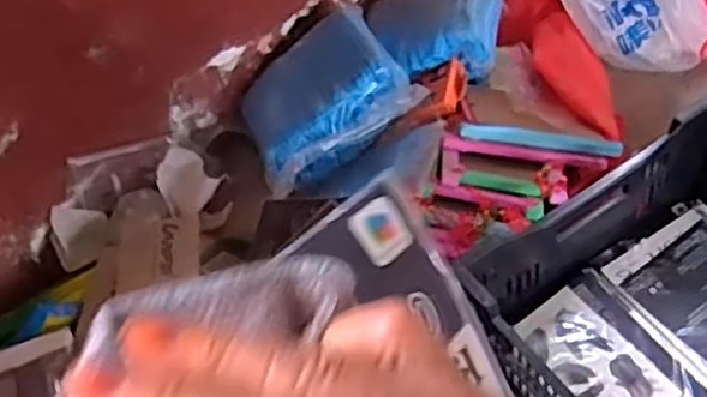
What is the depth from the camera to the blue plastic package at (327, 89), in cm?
103.7
